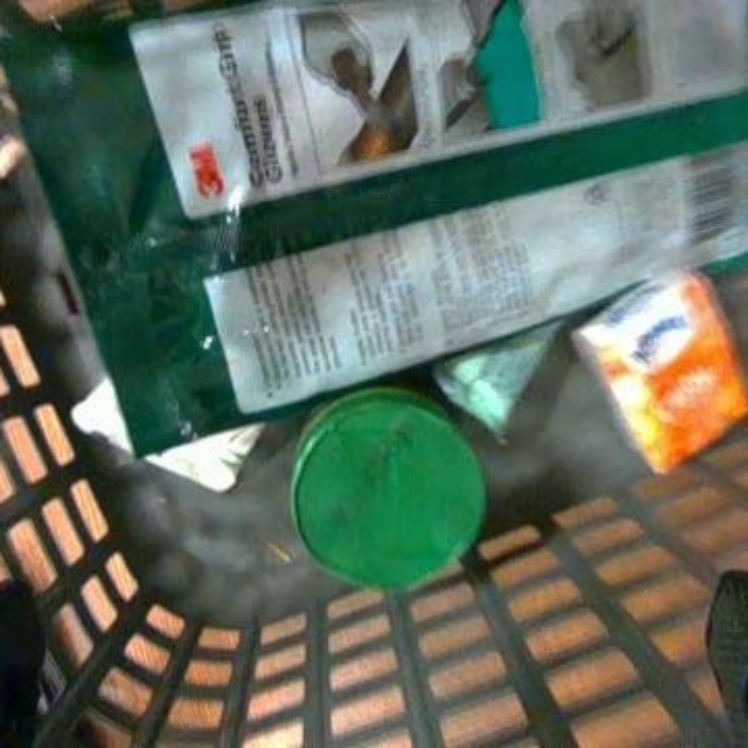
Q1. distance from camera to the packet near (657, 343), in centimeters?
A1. 28.7 centimeters

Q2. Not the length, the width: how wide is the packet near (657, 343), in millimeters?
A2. 59 millimeters

